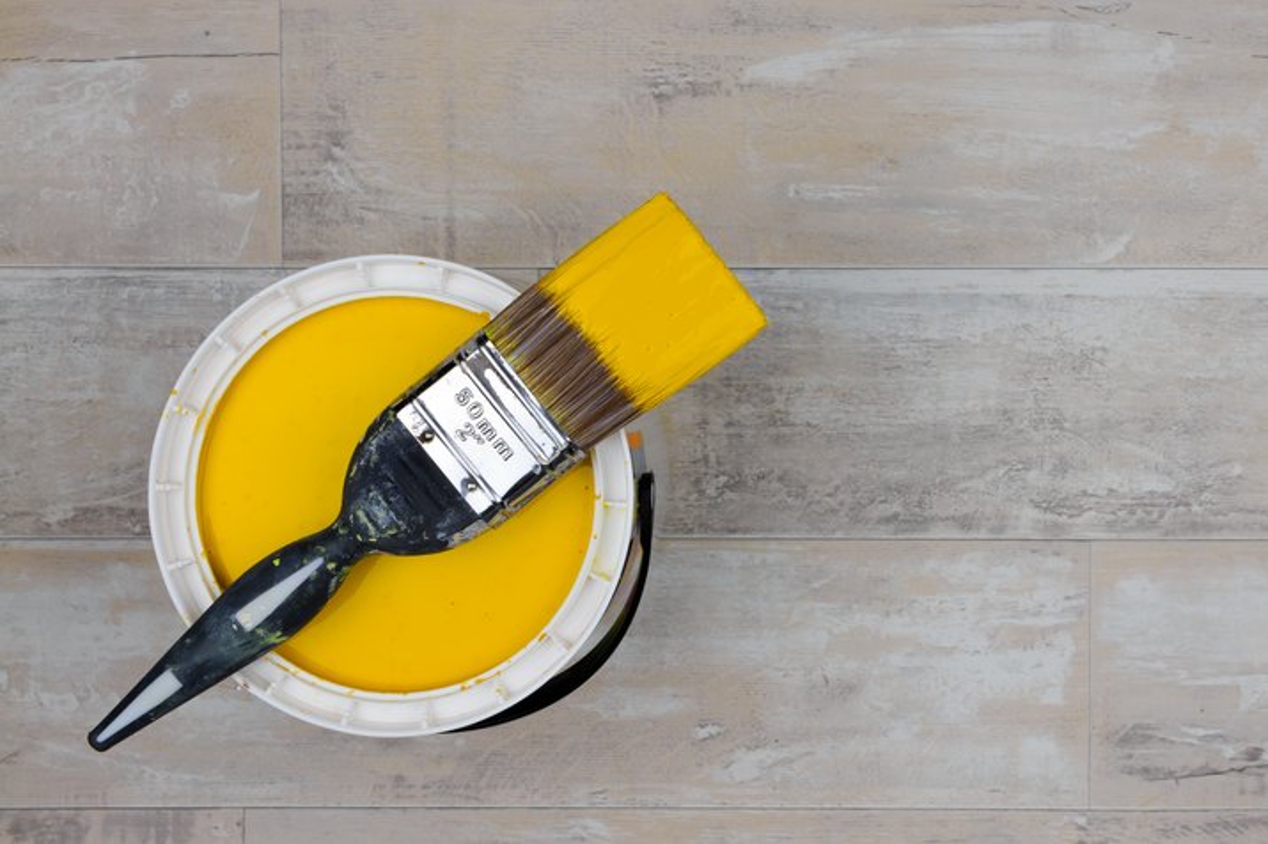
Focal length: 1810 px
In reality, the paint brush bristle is 0.052 m wide.
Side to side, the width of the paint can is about 0.159 m.
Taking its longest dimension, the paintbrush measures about 0.250 m.
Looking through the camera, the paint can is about 0.607 m away.
